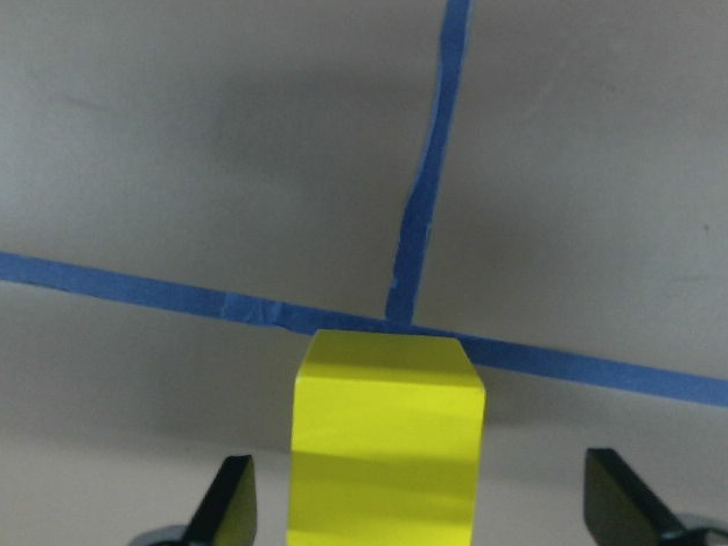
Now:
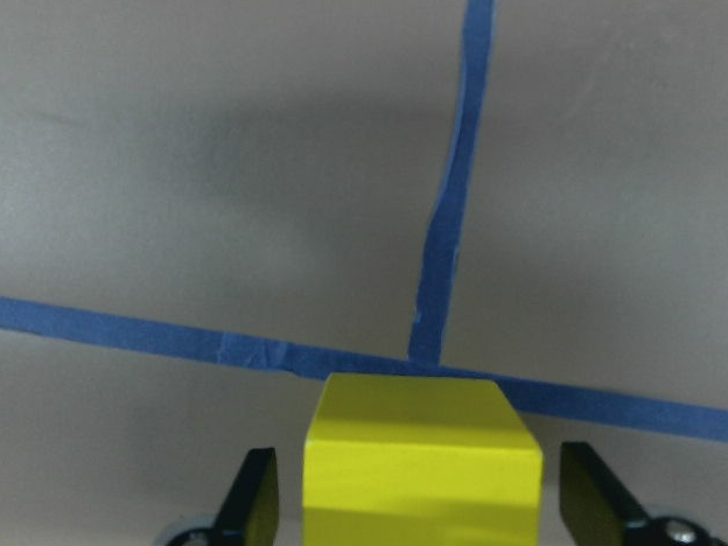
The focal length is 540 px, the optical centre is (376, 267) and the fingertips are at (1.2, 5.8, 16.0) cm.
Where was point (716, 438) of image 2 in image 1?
[643, 391]
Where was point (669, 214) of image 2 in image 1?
[612, 199]
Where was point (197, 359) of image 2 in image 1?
[203, 315]
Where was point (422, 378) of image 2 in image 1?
[396, 335]
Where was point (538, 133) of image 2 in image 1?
[502, 128]
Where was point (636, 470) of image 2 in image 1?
[574, 417]
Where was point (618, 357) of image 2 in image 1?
[564, 320]
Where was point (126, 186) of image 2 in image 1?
[144, 162]
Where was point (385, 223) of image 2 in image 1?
[368, 200]
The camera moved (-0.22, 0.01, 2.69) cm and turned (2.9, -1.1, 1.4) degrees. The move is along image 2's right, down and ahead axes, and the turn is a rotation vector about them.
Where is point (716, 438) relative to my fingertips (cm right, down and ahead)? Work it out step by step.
Same point in image 1: (643, 391)
Lens distortion: small
With the camera's turn undone = (643, 391) rotated by (-2.9, 1.1, -1.4) degrees = (663, 415)
Shift in x = 663 - 716 = -53 px
Pixels from centre = 663 - 376 = 287 px
Depth = (focal length * move right - pixels from centre * move ahead) / shift = (540 * (-0.22) - 287 * 2.69) / (-53) = (-118.8 - 772.03) / (-53) = -890.83 / (-53) = 16.8 cm
Right of the camera = (x - centre x) * depth / focal length = (716 - 376) * 16.8 / 540 = 10.6 cm
Down from the camera = (y - centre y) * depth / focal length = (438 - 267) * 16.8 / 540 = 5.3 cm
From the fingertips = (right, down, depth) - fingertips = (10.6, 5.3, 16.8) - (1.2, 5.8, 16.0) = (9.4, -0.5, 0.8) cm
If I closed now, would that point be between the fingertips? no
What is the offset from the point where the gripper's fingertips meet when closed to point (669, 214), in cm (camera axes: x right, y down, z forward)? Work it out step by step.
Same point in image 1: (612, 199)
Lens distortion: small
With the camera's turn undone = (612, 199) rotated by (-2.9, 1.1, -1.4) degrees = (622, 220)
Shift in x = 622 - 669 = -47 px
Pixels from centre = 622 - 376 = 246 px
Depth = (focal length * move right - pixels from centre * move ahead) / shift = (540 * (-0.22) - 246 * 2.69) / (-47) = (-118.8 - 661.74) / (-47) = -780.54 / (-47) = 16.6 cm
Right of the camera = (x - centre x) * depth / focal length = (669 - 376) * 16.6 / 540 = 9.0 cm
Down from the camera = (y - centre y) * depth / focal length = (214 - 267) * 16.6 / 540 = -1.6 cm
From the fingertips = (right, down, depth) - fingertips = (9.0, -1.6, 16.6) - (1.2, 5.8, 16.0) = (7.8, -7.4, 0.6) cm
If I closed now, would that point be between the fingertips? no
